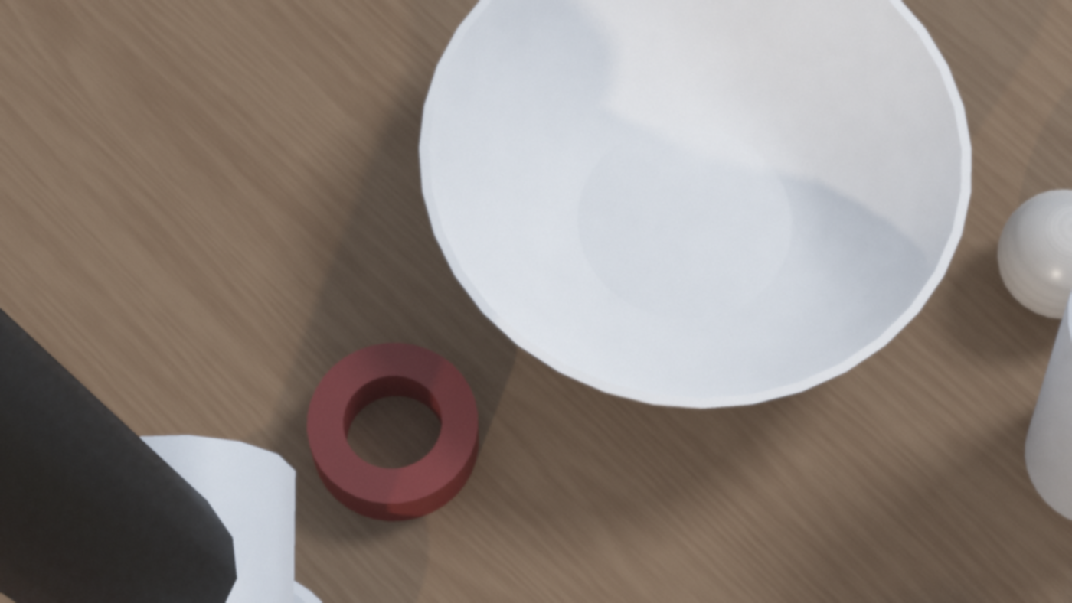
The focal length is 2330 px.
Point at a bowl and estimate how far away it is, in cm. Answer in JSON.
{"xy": [696, 186], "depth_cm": 80.0}
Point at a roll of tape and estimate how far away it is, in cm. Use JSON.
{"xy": [371, 385], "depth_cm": 75.9}
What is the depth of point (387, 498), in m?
0.74
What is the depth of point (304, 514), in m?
0.76
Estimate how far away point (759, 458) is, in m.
0.77
